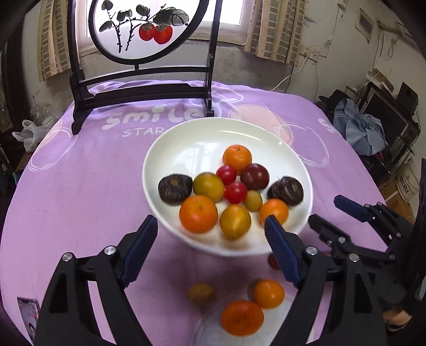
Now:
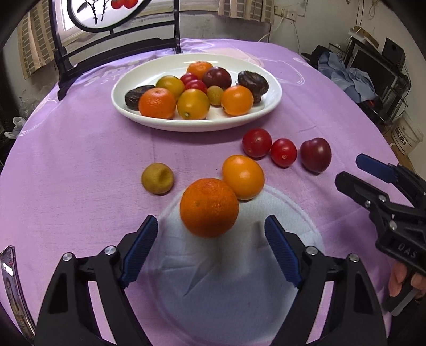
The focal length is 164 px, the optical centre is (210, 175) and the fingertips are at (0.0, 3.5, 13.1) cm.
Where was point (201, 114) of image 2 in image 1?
[242, 234]
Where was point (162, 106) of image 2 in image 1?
[205, 225]
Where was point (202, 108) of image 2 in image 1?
[244, 229]
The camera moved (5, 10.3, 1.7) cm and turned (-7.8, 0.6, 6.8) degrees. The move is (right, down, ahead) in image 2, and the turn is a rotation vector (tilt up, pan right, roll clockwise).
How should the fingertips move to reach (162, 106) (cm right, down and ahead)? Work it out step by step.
In image 1: (205, 225)
Lens distortion: too large to triangulate
Estimated depth ≈ 15.9 cm
Right of the camera ≈ -5.2 cm
Down from the camera ≈ -7.4 cm
From the fingertips = (right, down, depth) − fingertips = (-5.2, -7.4, 15.9) − (0.0, 3.5, 13.1) = (-5.2, -10.9, 2.8) cm
Would closing now pinch that exact spot? no
